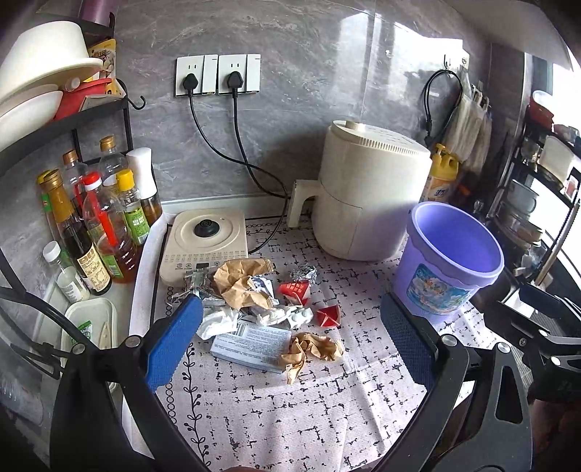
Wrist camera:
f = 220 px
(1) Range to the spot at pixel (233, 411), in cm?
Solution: 21.5 centimetres
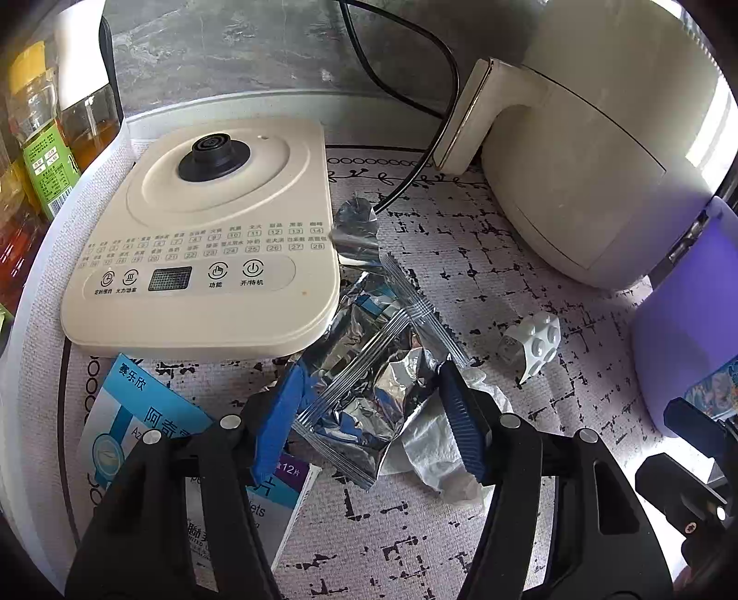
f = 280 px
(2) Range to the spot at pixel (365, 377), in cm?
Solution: 11.6 centimetres
